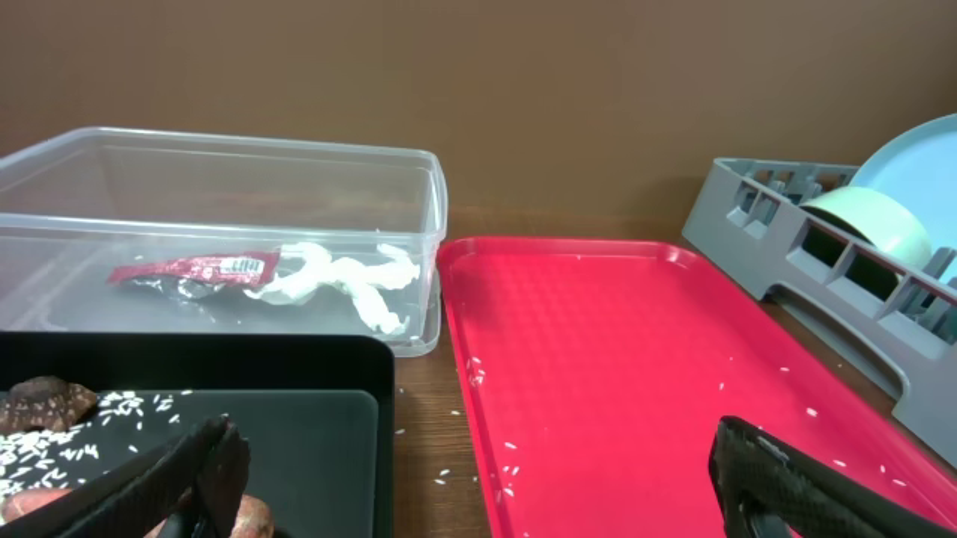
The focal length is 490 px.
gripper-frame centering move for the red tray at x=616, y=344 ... 11.5 centimetres right; 16.2 centimetres down
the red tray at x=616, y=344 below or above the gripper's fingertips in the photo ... above
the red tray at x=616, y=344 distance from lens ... 40.6 centimetres
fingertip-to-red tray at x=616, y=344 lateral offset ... 11.5 centimetres right
